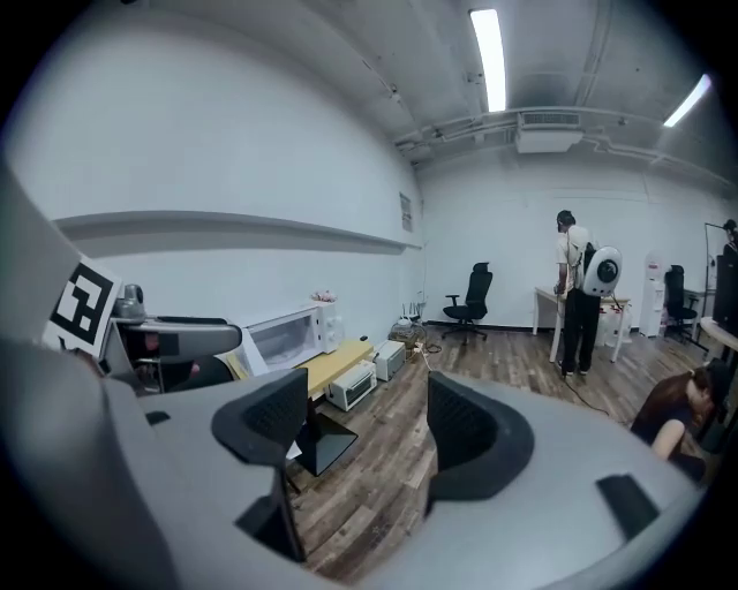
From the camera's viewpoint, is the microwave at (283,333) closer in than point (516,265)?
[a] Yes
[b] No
a
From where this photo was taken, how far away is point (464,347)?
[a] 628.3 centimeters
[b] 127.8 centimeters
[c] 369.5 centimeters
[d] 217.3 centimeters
d
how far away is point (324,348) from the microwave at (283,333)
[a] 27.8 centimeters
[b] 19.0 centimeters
a
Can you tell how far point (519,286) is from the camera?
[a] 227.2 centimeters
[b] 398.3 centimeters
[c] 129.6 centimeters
a
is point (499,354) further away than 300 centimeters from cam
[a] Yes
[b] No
b
